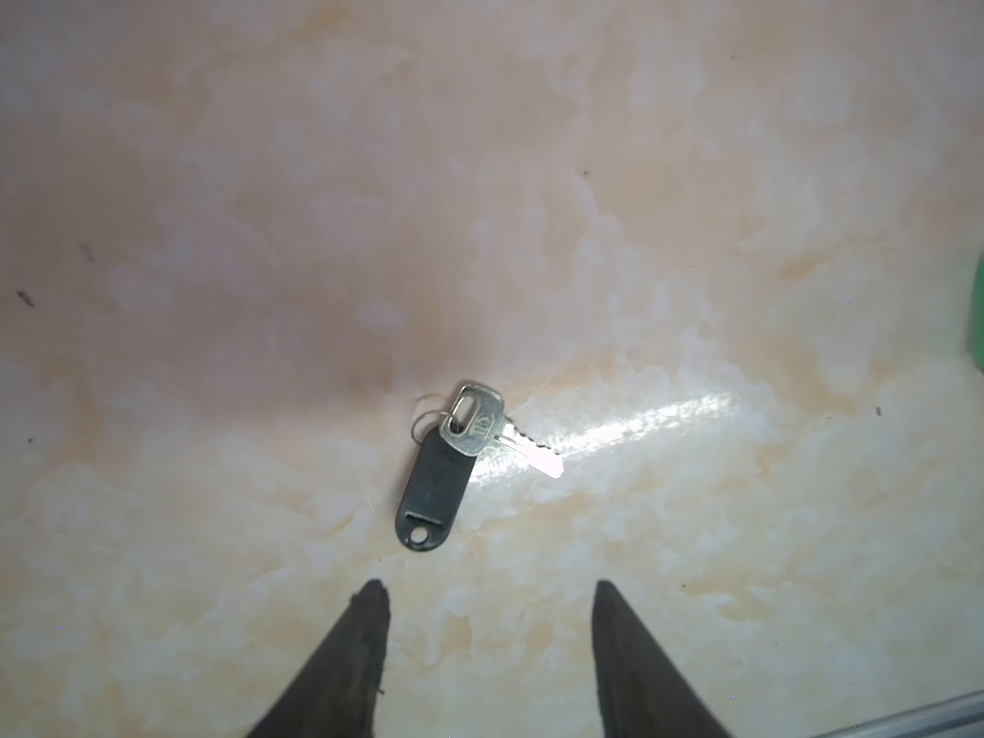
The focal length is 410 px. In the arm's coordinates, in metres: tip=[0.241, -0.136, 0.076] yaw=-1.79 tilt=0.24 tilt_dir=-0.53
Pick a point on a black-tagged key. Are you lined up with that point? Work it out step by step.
Black-tagged key: pixel (454, 459)
Spot straight below the gripper: (467, 466)
Offset right in the image ≈ -0.005 m
Offset up in the image ≈ 0.003 m
Image right, in the arm's axes = (cos(yaw), sin(yaw)) = (cos(-1.79), sin(-1.79)) = (-0.217, -0.976)
Image up, in the arm's axes = (-sin(yaw), cos(yaw)) = (0.976, -0.217)
Move = offset right · image right + offset up · image up = -0.005 · (-0.217, -0.976) + 0.003 · (0.976, -0.217) = (0.004, 0.004) m
Goal = tip + move = (0.241, -0.136) + (0.004, 0.004) = (0.245, -0.132) m
Distance to move = √(0.004² + 0.004²) = 0.006 m
Lined up (within 0.02 m)? 0.006 < 0.02, so yes
